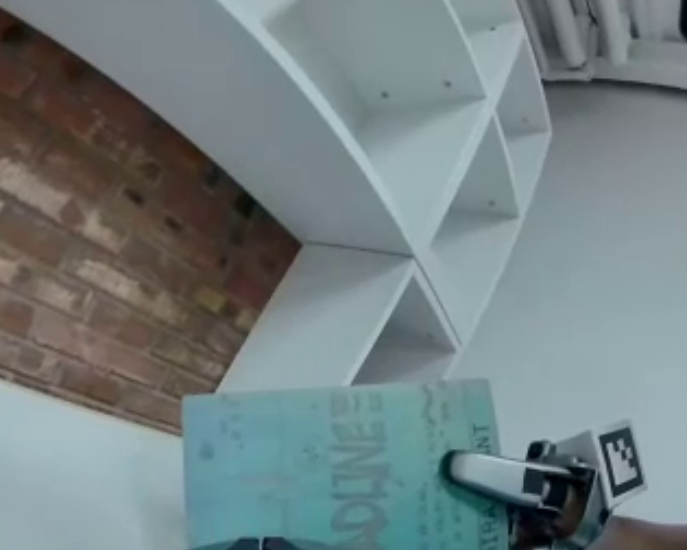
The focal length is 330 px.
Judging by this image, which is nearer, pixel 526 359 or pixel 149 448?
pixel 149 448

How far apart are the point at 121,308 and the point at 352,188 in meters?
0.391

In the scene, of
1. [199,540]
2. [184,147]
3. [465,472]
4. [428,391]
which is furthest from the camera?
[184,147]

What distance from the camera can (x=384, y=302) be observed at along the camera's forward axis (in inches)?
17.63

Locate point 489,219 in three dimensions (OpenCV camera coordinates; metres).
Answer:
(0.329, -0.134, 0.781)

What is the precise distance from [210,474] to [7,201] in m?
0.465

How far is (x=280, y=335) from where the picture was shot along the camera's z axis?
0.511 meters

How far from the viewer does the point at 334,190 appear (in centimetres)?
42.4

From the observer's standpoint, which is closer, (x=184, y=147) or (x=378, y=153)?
(x=184, y=147)

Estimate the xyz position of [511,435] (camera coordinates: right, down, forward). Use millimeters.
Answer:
(462, 385, 789)

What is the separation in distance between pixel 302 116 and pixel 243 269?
1.176 ft

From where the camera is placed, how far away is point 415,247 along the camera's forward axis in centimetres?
45.9

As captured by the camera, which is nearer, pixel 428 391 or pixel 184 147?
pixel 428 391

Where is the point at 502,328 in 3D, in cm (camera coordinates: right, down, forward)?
(47.8, 13.7, 98.3)

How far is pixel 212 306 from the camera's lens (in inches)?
22.90

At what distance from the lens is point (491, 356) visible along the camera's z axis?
0.946 metres

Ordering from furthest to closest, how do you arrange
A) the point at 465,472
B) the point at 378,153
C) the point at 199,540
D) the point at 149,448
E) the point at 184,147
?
1. the point at 378,153
2. the point at 184,147
3. the point at 149,448
4. the point at 465,472
5. the point at 199,540

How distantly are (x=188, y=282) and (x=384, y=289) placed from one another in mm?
330

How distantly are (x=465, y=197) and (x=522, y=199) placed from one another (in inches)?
5.12

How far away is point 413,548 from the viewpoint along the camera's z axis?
185 millimetres

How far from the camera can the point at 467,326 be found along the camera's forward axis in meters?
0.642

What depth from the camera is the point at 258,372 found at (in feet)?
1.603

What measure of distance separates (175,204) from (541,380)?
0.955m
